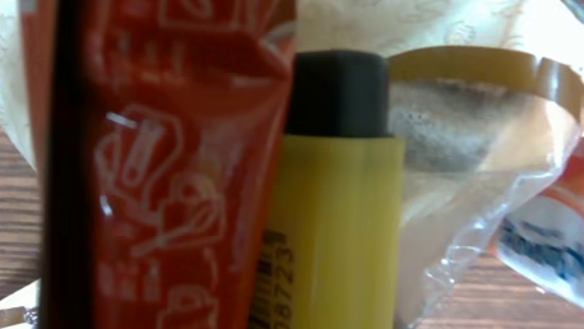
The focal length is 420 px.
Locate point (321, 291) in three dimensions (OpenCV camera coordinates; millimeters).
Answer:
(4, 19, 63)

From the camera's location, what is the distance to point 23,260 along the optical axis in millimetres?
128

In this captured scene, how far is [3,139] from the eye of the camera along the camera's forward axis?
0.12m

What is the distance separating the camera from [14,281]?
0.424 ft

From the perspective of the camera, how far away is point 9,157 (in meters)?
0.12

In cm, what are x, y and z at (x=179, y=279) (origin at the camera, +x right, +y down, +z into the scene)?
(-1.6, 1.6, 5.7)

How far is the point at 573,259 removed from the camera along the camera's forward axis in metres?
0.11

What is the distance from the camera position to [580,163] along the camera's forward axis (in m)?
0.11

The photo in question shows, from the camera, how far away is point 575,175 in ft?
0.37

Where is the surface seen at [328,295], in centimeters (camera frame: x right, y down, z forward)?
(0.5, 1.9, 6.3)

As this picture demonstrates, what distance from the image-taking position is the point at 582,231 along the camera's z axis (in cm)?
11.0

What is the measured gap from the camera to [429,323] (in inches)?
6.02

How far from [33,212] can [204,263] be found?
9.8 centimetres
